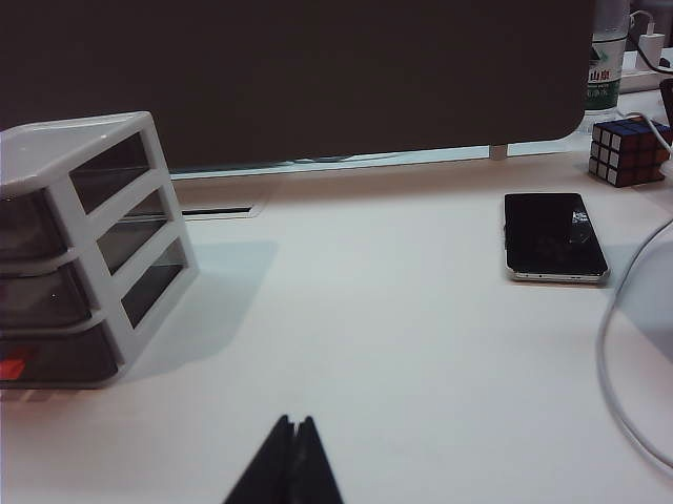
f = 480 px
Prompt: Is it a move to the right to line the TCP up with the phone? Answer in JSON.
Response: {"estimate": true}

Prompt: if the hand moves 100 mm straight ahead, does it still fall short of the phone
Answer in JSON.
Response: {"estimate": true}

